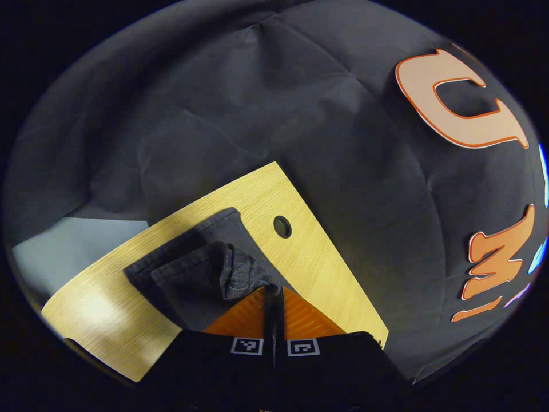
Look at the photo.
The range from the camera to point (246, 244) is thirty-two centimetres.
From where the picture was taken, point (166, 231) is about twenty-three centimetres away.
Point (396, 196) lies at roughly thirty-eight centimetres from the camera.
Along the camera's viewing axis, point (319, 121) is forty centimetres out.
